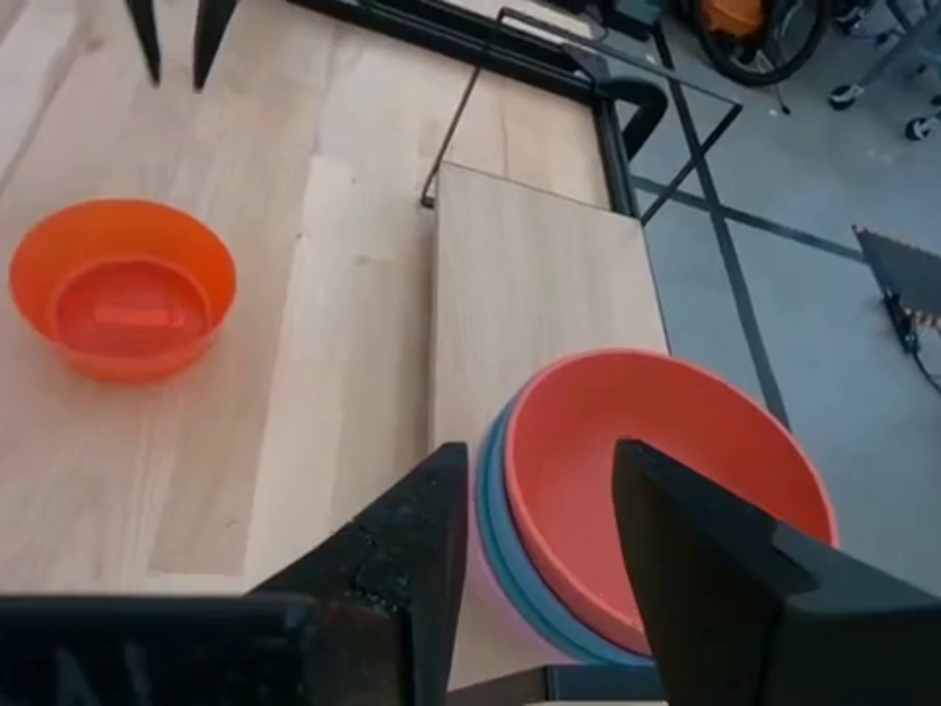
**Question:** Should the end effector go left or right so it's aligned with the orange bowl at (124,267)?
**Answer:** left

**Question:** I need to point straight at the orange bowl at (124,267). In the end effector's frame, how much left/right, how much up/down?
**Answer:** 9.6 inches left and 1.4 inches down

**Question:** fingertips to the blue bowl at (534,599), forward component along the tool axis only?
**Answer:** 4.1 inches

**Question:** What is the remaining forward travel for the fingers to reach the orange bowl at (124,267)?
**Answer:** 12.4 inches

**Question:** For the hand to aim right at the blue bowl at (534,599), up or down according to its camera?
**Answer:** down

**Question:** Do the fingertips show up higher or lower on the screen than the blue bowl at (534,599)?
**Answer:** higher

